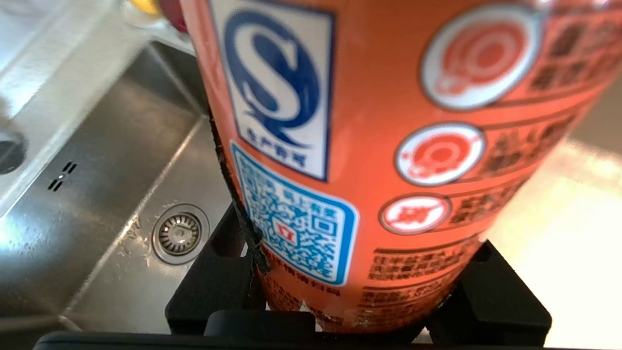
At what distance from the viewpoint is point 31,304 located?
50.5 cm

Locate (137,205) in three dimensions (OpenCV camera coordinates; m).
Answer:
(-0.345, 0.053, 0.620)

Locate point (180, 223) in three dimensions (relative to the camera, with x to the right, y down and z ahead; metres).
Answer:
(-0.257, 0.089, 0.617)

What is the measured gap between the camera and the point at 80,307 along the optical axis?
580 millimetres

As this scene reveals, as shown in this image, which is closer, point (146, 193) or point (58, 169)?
point (58, 169)

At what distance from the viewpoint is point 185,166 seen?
0.66m

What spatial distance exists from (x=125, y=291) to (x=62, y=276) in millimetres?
101

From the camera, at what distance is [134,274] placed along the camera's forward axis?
23.28 inches

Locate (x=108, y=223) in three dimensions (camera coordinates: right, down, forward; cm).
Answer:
(-37.3, 8.2, 57.4)

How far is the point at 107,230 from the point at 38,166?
0.18 m

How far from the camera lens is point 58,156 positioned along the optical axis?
45.3 cm

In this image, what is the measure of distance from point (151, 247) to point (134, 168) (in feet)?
0.51

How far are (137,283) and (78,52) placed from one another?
0.41 m

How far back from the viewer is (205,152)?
26.25 inches

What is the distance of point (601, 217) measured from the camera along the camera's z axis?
0.40m

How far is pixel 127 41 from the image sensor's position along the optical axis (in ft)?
1.65

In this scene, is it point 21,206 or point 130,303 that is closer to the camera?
point 21,206

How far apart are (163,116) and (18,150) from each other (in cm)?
22.3

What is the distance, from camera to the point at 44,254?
19.34 inches

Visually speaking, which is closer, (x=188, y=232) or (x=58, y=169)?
(x=58, y=169)

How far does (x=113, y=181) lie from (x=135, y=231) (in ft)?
0.40
